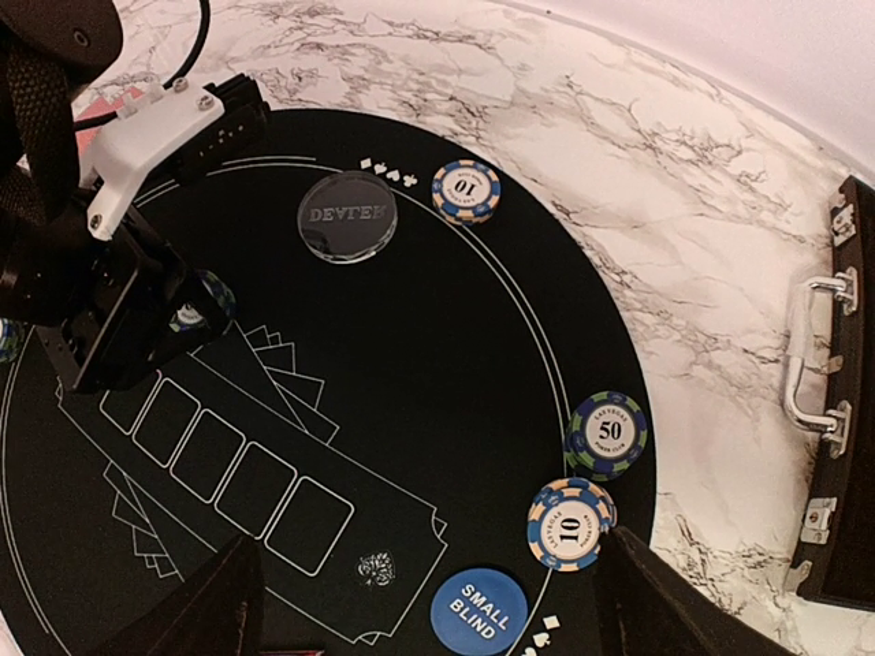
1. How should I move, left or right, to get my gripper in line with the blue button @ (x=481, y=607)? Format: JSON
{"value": "right"}
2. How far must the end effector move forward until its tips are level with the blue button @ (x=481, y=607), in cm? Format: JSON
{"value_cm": 6.1}
